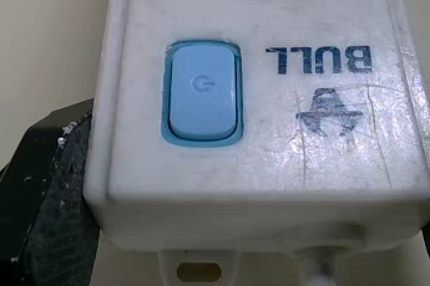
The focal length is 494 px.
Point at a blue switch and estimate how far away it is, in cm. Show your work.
Location: (203, 92)
Edge pixels: (165, 92), (241, 92)
Apparent span = 241 − 165 = 76 px
Actual span ≈ 1.2 cm
Distance = focal length × actual span ÷ apparent span = 494 × 1.2 ÷ 76 = 7.8 cm
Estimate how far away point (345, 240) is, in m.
0.08
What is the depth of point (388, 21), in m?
0.09
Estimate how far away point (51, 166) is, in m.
0.07
